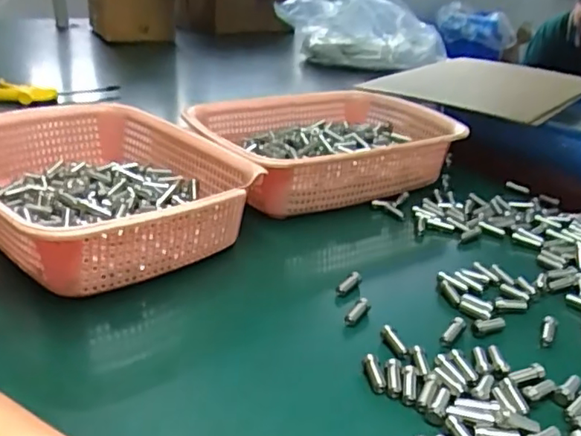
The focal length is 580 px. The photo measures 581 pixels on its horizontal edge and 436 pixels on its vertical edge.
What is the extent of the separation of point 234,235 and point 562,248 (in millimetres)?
308

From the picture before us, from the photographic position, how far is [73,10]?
1659 mm

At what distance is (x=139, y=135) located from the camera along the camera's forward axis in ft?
2.128

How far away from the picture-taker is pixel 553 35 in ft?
7.943

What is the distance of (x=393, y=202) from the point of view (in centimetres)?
63.3

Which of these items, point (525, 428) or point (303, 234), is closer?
point (525, 428)

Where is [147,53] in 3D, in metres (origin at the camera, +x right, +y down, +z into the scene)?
(-0.335, -0.386, 1.358)

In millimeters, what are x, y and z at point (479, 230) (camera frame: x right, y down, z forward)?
(190, 12, 583)

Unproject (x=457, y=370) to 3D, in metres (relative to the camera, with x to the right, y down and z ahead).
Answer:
(0.110, 0.101, 0.381)

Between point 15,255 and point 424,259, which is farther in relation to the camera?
point 424,259

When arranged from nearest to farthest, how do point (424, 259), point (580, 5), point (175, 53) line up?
point (424, 259) < point (175, 53) < point (580, 5)

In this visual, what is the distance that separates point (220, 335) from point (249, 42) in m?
1.313

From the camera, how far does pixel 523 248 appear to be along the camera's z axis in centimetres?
57.0

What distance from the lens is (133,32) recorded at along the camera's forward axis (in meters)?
1.532

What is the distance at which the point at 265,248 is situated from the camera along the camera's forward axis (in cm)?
56.1

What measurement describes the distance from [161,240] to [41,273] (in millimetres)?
91

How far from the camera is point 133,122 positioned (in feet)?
2.135

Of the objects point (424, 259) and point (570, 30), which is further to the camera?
point (570, 30)

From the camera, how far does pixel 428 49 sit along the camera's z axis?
127.5 cm

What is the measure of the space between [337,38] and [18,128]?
84.0 centimetres

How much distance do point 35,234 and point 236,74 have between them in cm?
104.5

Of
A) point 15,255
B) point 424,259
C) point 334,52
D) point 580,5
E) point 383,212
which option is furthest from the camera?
point 580,5

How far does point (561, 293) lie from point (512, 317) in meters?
0.064
